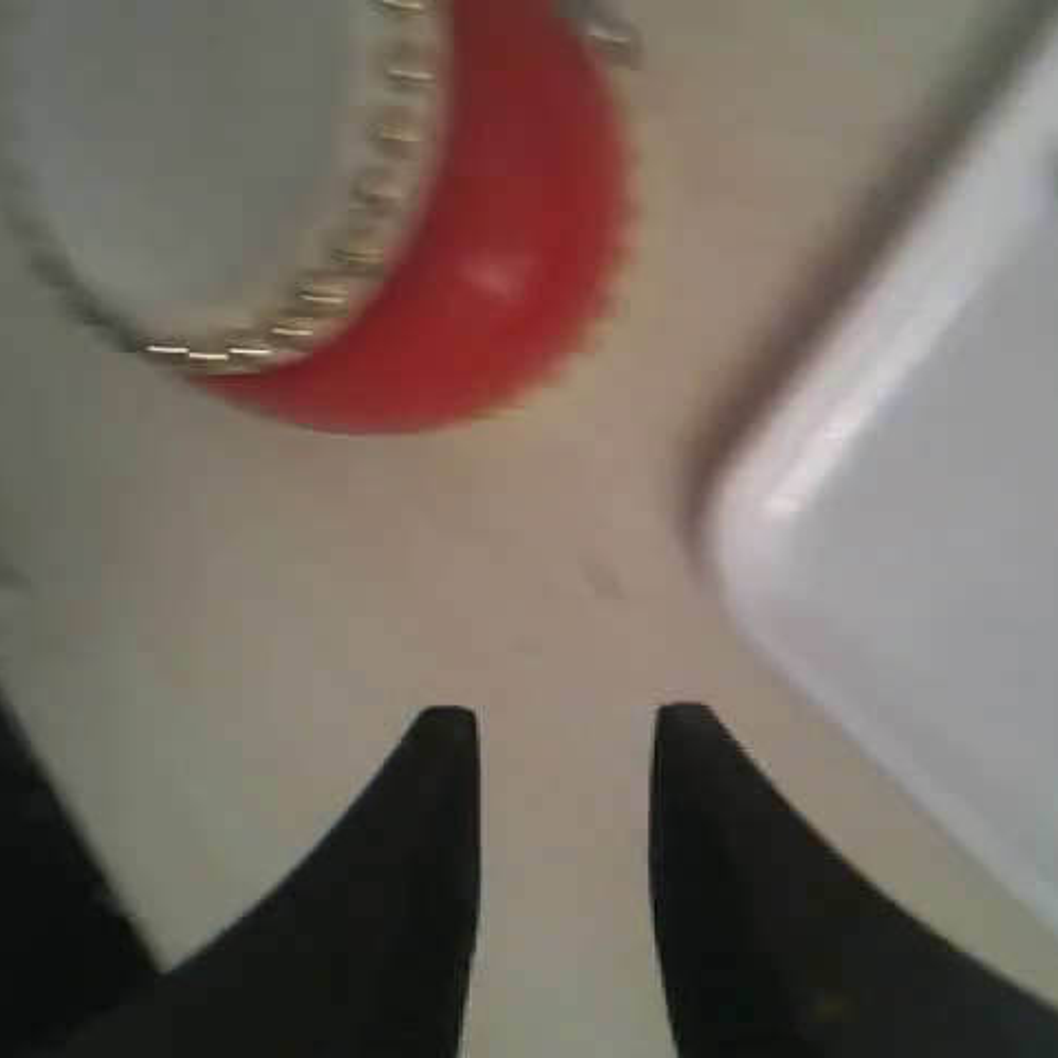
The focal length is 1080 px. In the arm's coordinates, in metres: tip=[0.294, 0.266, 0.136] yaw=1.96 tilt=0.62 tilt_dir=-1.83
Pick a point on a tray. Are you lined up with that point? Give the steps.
Tray: pixel (1021, 574)
Spot straight below the gripper: (879, 639)
Error right in the image ≈ 0.031 m
Error up in the image ≈ 0.017 m
Image right, in the arm's axes = (cos(yaw), sin(yaw)) = (cos(1.96), sin(1.96)) = (-0.379, 0.925)
Image up, in the arm's axes = (-sin(yaw), cos(yaw)) = (-0.925, -0.379)
Move = error right × image right + error up × image up = 0.031 × (-0.379, 0.925) + 0.017 × (-0.925, -0.379) = (-0.027, 0.022) m
Goal = tip + move = (0.294, 0.266) + (-0.027, 0.022) = (0.267, 0.288) m
Distance to move = √((-0.027)² + 0.022²) = 0.035 m
Lined up (within 0.02 m)? 0.035 ≥ 0.02, so no
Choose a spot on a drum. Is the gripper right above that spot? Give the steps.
Drum: pixel (371, 243)
Spot straight below the gripper: (879, 639)
Error right in the image ≈ -0.079 m
Error up in the image ≈ 0.081 m
Image right, in the arm's axes = (cos(yaw), sin(yaw)) = (cos(1.96), sin(1.96)) = (-0.379, 0.925)
Image up, in the arm's axes = (-sin(yaw), cos(yaw)) = (-0.925, -0.379)
Move = error right × image right + error up × image up = -0.079 × (-0.379, 0.925) + 0.081 × (-0.925, -0.379) = (-0.045, -0.104) m
Goal = tip + move = (0.294, 0.266) + (-0.045, -0.104) = (0.249, 0.162) m
Distance to move = √((-0.045)² + (-0.104)²) = 0.113 m
Lined up (within 0.02 m)? 0.113 ≥ 0.02, so no
